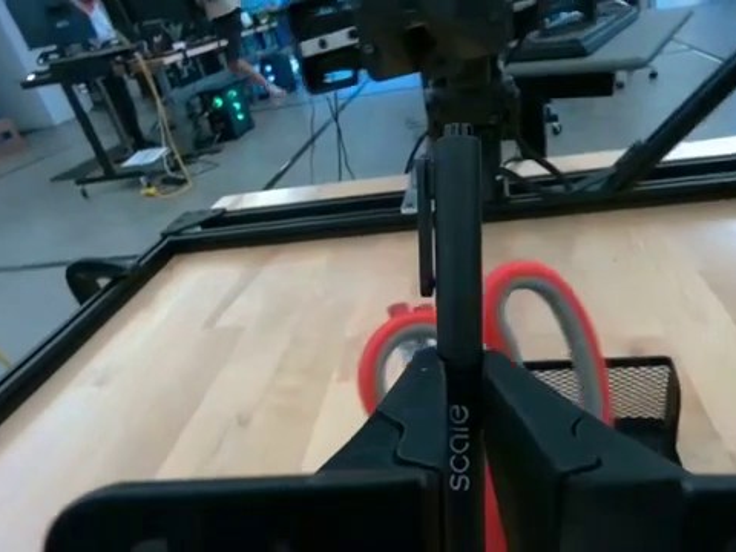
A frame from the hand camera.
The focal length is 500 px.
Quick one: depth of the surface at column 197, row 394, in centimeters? 37.4cm.
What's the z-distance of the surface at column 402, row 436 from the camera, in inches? 2.7in.
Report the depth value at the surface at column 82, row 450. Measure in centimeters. 35.1cm.
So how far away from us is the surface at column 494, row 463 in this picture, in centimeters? 8.8cm.
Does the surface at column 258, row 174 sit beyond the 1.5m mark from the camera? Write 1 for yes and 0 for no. 1
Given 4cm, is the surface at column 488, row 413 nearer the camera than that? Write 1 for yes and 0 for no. 0
